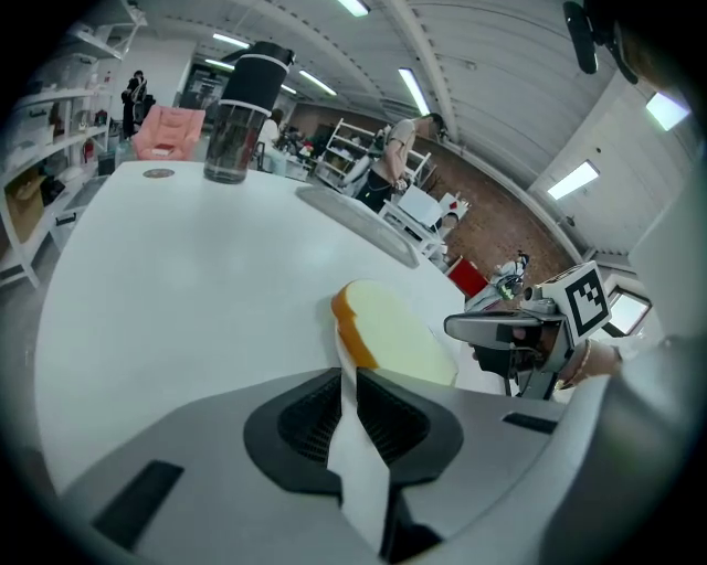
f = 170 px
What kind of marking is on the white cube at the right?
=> A black-and-white square marker pattern
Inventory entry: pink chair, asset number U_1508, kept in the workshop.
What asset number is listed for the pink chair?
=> The pink chair's asset number is U_1508.
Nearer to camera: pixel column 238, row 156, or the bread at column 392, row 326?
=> the bread at column 392, row 326
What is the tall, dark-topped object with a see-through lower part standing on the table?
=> A bottle or tumbler
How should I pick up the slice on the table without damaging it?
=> Grip it gently by its edges so that it doesn't get squashed.
